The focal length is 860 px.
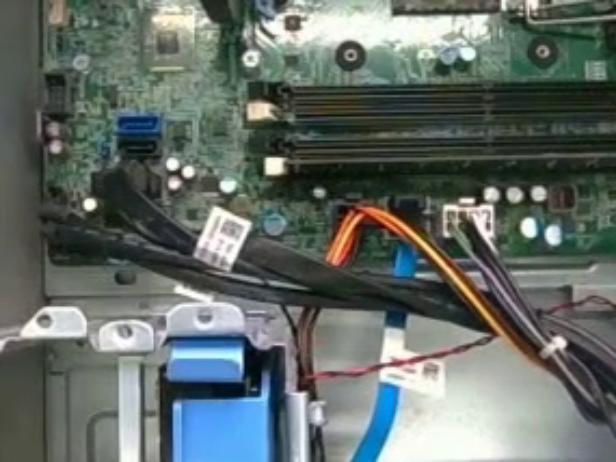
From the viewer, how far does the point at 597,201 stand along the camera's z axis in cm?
33.7

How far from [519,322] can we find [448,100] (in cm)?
9.5

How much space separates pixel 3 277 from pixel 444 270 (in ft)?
0.467

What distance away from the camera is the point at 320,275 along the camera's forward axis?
26.9cm

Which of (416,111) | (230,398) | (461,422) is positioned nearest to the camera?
(230,398)

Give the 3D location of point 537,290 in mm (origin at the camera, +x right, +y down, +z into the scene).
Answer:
(92, 24, 347)

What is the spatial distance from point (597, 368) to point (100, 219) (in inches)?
7.18

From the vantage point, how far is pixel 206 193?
0.333 meters

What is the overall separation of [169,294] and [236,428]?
15.5 centimetres

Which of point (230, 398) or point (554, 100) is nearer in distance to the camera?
point (230, 398)

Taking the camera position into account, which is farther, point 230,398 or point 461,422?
point 461,422

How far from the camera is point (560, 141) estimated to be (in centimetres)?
32.6

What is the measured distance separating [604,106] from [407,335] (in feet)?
0.391

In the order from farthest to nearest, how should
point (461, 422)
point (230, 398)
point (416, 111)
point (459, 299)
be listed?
point (461, 422) → point (416, 111) → point (459, 299) → point (230, 398)

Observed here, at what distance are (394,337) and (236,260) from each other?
6.2 centimetres

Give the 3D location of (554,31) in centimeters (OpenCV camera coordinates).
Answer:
(9.6, -7.8, 34.0)

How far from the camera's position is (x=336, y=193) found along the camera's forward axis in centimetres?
33.0

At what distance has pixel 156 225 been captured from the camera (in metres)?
0.274

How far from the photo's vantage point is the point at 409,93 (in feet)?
1.085

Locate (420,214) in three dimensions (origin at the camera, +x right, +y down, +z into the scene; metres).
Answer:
(0.039, -0.006, 0.303)

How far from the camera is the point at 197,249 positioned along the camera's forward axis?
269 mm

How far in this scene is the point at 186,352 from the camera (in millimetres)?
189
